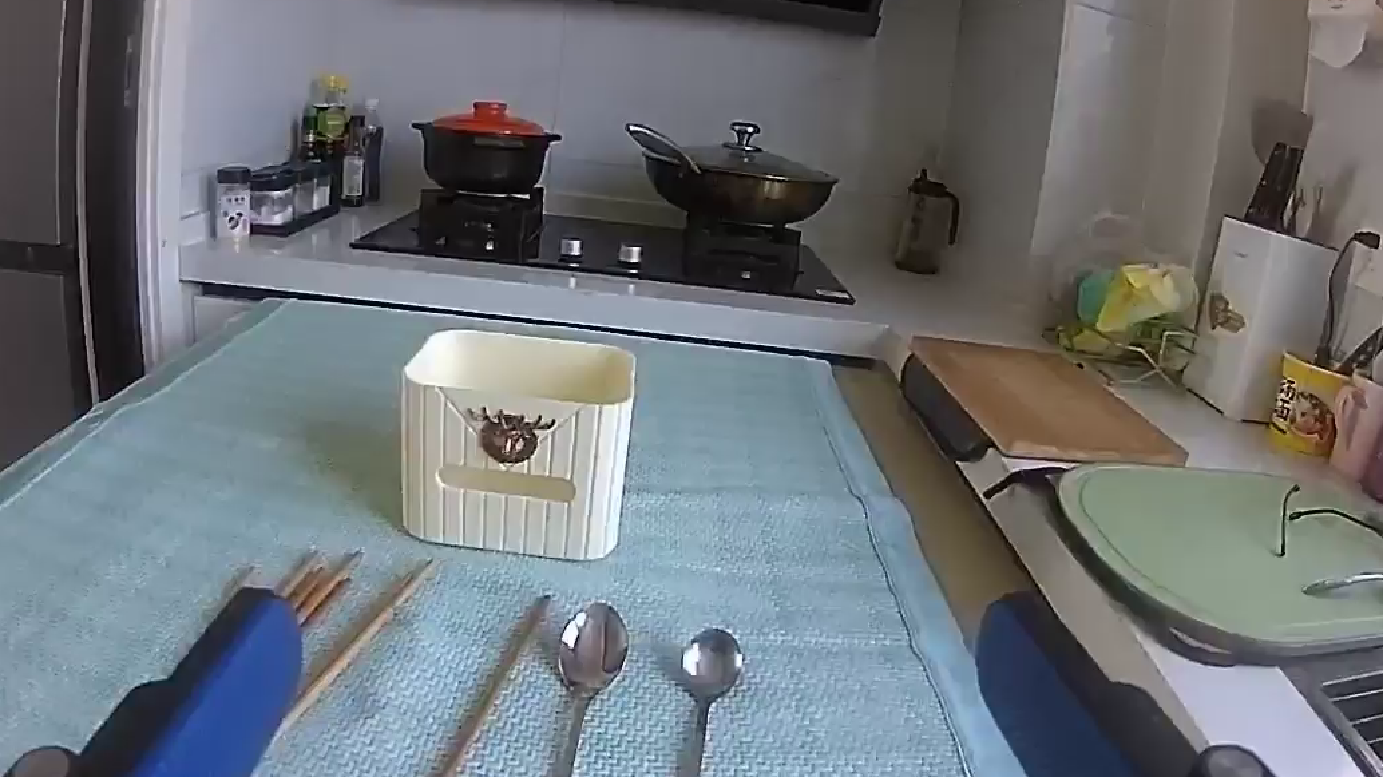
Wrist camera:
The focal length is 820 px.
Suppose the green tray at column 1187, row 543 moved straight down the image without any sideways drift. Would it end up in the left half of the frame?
No.
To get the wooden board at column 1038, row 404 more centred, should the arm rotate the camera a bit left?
No.
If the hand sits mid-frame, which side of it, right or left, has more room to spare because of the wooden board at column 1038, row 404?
Left.
